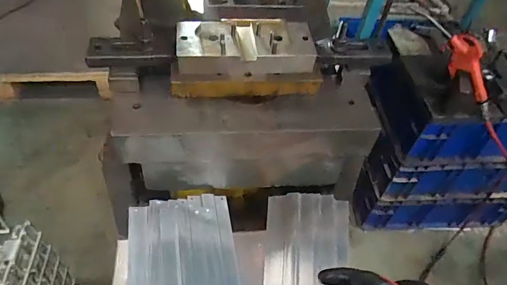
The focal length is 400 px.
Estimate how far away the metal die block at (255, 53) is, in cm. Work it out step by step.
Edges: (171, 64), (316, 60)
Actual size ≈ 20.3 cm
Apparent size = √((316 − 171)² + (64 − 60)²) = 145 px
Depth = focal length × actual size ÷ apparent size = 400 × 20.3 ÷ 145 = 56.0 cm
